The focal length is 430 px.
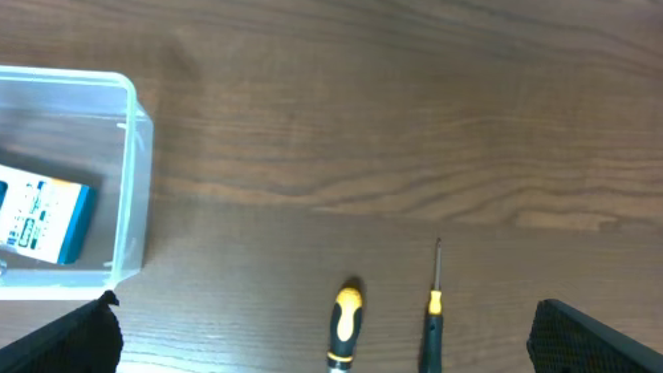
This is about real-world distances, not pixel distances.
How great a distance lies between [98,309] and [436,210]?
417 millimetres

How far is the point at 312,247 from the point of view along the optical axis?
0.45 m

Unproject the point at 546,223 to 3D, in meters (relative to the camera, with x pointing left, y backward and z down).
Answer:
(-0.240, -0.484, 0.041)

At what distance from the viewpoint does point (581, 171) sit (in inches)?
19.58

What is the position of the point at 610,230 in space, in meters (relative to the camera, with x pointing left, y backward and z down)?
(-0.315, -0.491, 0.049)

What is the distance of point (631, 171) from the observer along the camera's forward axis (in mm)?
505

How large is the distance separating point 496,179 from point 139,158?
1.243 ft

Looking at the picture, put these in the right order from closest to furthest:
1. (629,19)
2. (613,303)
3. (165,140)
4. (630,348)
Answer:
(630,348), (165,140), (613,303), (629,19)

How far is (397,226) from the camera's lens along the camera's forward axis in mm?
465

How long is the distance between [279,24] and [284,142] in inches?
5.40

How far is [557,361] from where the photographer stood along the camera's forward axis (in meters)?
0.08

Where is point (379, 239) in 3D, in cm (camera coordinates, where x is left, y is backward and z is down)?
(-5.1, -46.1, 5.6)

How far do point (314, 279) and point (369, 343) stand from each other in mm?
85

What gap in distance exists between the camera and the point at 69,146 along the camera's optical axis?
1.434 feet

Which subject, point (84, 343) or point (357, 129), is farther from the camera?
point (357, 129)

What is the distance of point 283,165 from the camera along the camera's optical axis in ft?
1.51

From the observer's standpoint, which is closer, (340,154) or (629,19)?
(340,154)

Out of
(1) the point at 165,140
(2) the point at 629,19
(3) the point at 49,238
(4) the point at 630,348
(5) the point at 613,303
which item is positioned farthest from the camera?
(2) the point at 629,19

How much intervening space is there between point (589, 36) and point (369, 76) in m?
0.28

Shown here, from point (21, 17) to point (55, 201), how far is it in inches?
8.37

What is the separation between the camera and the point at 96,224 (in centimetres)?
43.0

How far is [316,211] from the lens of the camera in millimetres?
457

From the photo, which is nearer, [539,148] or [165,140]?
[165,140]
